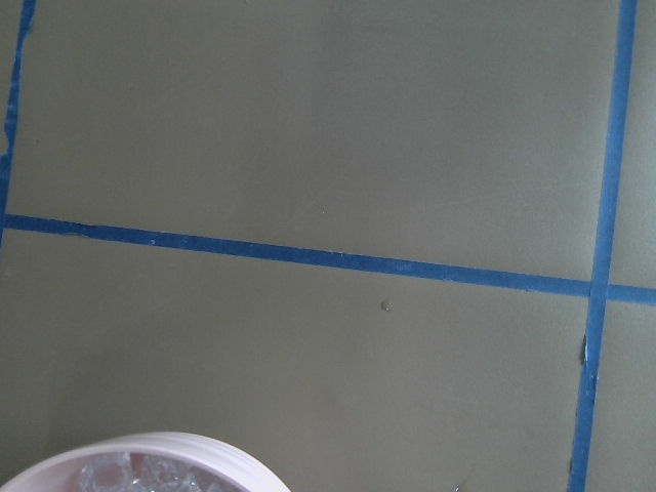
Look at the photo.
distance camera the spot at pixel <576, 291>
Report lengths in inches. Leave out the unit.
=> 11.7
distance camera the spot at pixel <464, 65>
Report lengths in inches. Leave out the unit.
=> 12.0
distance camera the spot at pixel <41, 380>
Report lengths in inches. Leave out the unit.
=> 12.7
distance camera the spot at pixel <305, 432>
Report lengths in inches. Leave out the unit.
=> 12.1
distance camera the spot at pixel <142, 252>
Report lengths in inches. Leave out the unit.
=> 12.6
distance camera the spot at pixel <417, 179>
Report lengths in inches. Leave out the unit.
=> 12.0
